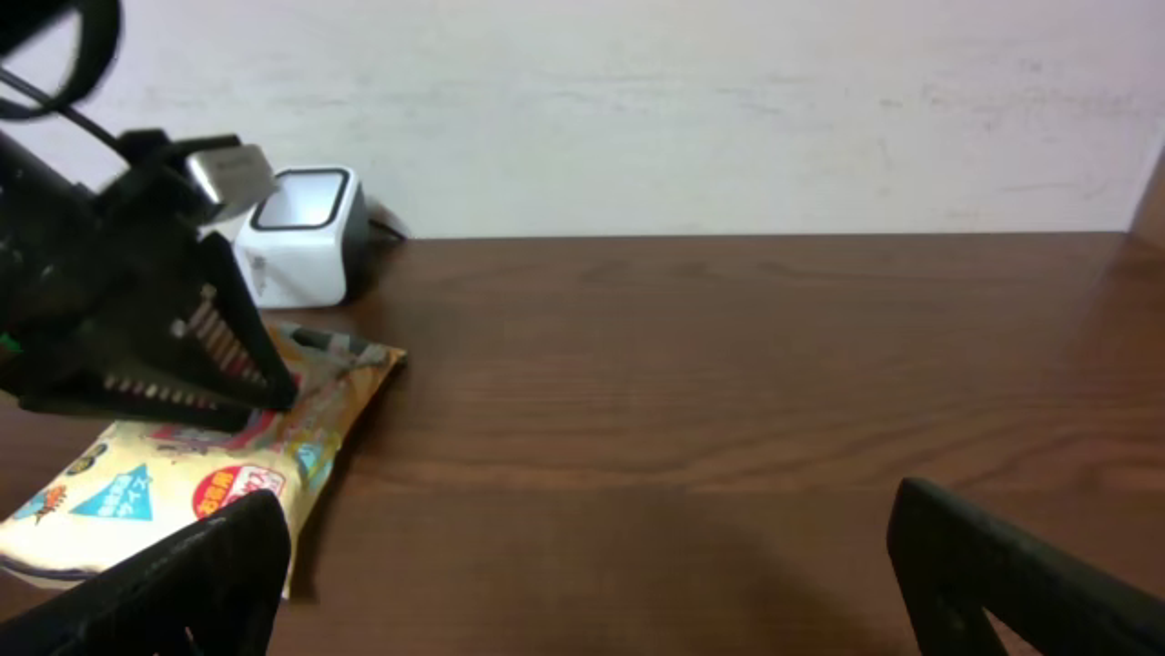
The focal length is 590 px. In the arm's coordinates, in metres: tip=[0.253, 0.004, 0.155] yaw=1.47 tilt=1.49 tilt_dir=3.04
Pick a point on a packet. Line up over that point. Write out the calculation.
Packet: at (184, 481)
Going straight down, the gripper lands: below the picture
Error right in the picture ≈ -0.194 m
Error up in the picture ≈ 0.144 m
Picture right, in the arm's axes = (cos(yaw), sin(yaw)) = (cos(1.47), sin(1.47)) = (0.101, 0.995)
Picture up, in the arm's axes = (-sin(yaw), cos(yaw)) = (-0.995, 0.101)
Move = error right · picture right + error up · picture up = -0.194 · (0.101, 0.995) + 0.144 · (-0.995, 0.101) = (-0.163, -0.178) m
New position = tip + move = (0.253, 0.004) + (-0.163, -0.178) = (0.090, -0.174) m
Length of the move = √((-0.163)² + (-0.178)²) = 0.241 m
Lined up before the move (within 0.02 m)? 0.241 ≥ 0.02, so no
